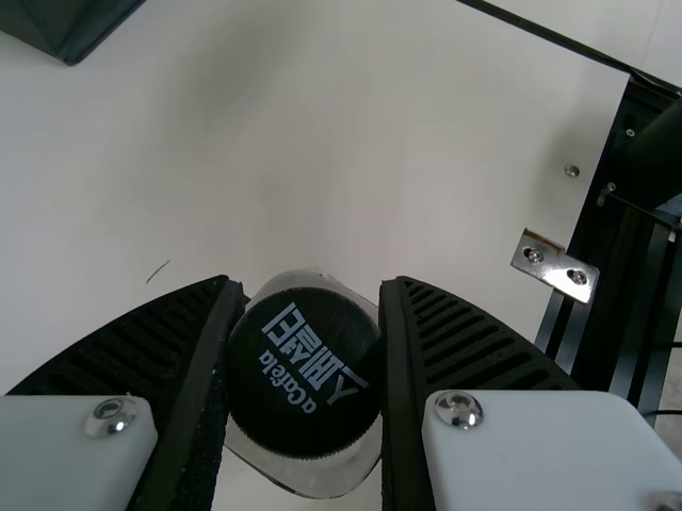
depth from camera for the black cap at (303, 374)
Measure in centimeters. Leave out the unit.
9.6

How do the surface at (504, 76) and the surface at (413, 416) compare, which is closer to the camera?
surface at (413, 416)

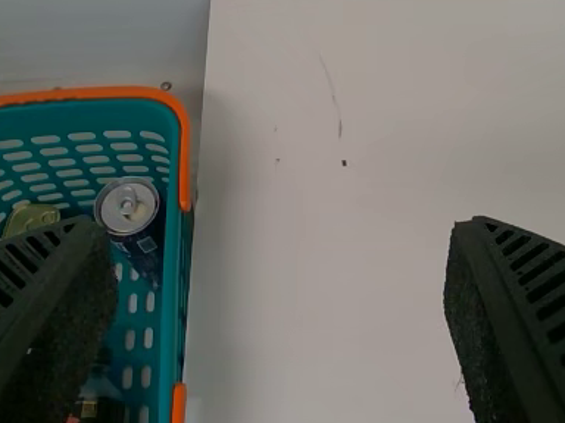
depth from camera for the surface at (368, 102)
Measure in centimeters. Leave out the unit.
52.1

How do the surface at (122, 269) and the surface at (97, 422) compare, which is closer to the camera?
surface at (97, 422)

